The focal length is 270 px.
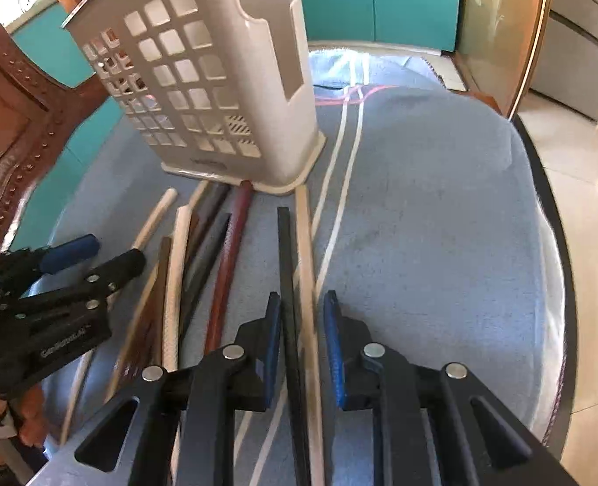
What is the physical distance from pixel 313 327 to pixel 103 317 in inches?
4.20

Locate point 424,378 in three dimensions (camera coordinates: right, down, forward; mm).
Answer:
(39, 43, 71)

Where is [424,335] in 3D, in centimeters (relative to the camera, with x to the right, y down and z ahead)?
(5.7, 4.3, 10.9)

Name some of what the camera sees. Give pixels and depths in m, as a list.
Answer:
- beige chopstick (306, 255): 0.142 m
- dark red chopstick (232, 264): 0.146 m
- black chopstick (285, 255): 0.145 m
- blue cloth (440, 233): 0.127 m

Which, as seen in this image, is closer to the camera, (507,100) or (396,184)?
(396,184)

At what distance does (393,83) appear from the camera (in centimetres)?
17.6

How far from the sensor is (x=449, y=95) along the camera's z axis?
0.472ft

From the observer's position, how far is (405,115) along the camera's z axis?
157mm

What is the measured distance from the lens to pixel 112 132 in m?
0.205

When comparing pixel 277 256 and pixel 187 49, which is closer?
pixel 187 49

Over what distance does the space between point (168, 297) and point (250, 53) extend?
12.6 cm

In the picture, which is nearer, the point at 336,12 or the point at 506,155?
the point at 506,155

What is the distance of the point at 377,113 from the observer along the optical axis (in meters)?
0.173

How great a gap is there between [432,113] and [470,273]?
0.346 feet

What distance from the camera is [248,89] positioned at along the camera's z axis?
0.102 metres

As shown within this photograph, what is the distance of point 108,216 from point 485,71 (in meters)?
1.173

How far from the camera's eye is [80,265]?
16.9cm

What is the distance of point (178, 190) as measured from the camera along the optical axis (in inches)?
7.41
